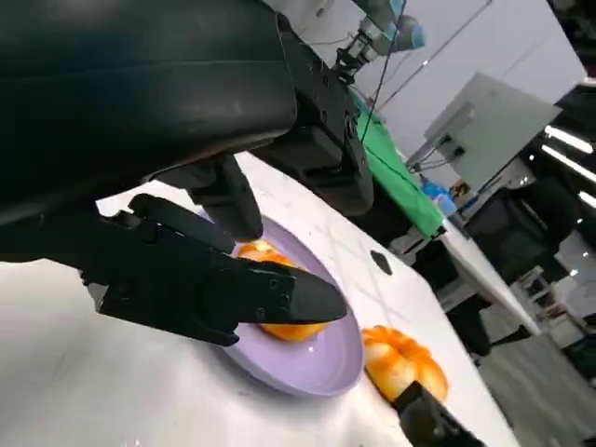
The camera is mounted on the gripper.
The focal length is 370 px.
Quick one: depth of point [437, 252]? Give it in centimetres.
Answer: roughly 147.2 cm
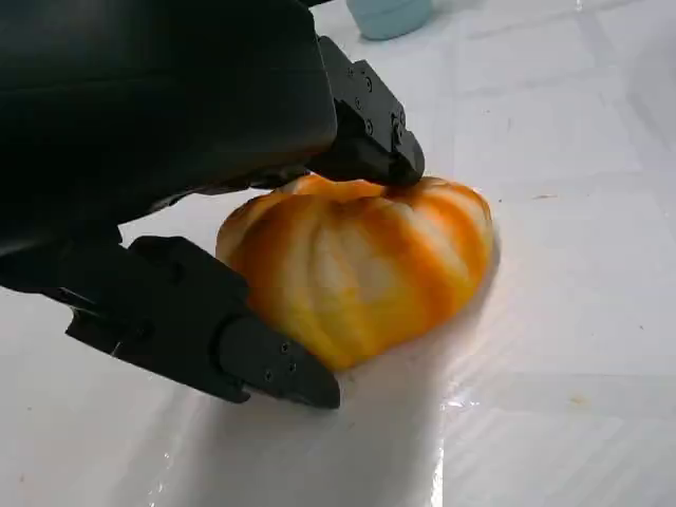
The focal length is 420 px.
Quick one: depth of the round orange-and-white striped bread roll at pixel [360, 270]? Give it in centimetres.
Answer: roughly 13.9 cm
